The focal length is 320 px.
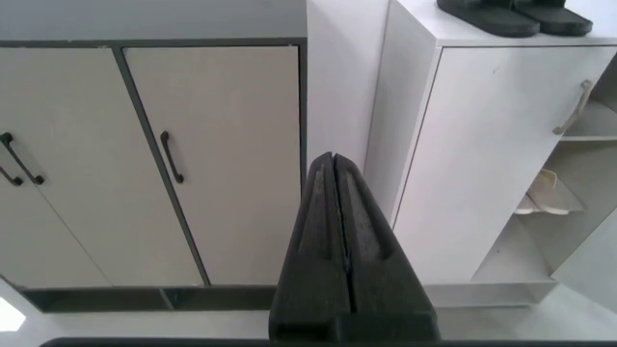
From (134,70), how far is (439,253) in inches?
27.36

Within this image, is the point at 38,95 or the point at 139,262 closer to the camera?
the point at 38,95

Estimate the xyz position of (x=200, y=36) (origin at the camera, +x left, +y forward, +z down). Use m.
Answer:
(0.140, 0.408, -0.186)

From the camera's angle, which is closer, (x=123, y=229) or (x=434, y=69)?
(x=434, y=69)

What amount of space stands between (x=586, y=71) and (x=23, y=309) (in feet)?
4.349

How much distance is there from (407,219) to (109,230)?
0.602 m

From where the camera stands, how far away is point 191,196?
0.569 metres

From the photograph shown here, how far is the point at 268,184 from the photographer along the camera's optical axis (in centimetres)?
55.8

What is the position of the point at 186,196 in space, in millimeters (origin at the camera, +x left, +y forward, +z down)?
(219, 569, 32)

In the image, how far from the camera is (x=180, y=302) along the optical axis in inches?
32.06

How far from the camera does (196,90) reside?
44.3 centimetres

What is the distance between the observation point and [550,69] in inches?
17.04

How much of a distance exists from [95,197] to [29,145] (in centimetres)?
12.7

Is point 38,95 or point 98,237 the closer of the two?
point 38,95

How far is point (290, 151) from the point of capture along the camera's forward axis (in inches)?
20.29

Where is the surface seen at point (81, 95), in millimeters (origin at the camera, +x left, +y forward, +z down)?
(321, 443, -117)

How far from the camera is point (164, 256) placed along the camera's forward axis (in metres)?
0.680

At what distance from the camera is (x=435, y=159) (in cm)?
54.4

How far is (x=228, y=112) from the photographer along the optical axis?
1.529ft

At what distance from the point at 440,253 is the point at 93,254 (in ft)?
2.531

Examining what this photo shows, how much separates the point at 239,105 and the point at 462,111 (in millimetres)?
336
